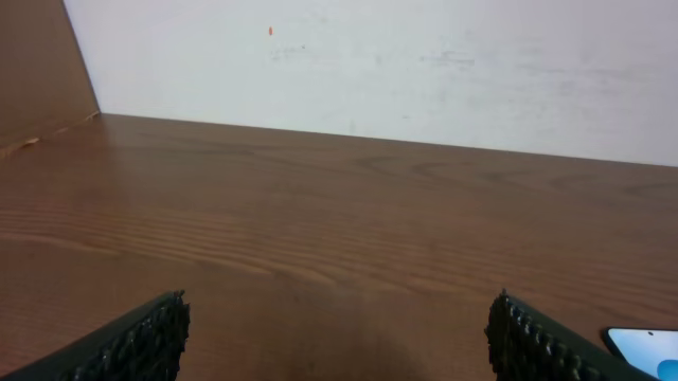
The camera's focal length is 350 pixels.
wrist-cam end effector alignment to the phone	9.4 in right, 6.1 in down
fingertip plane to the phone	4.6 in
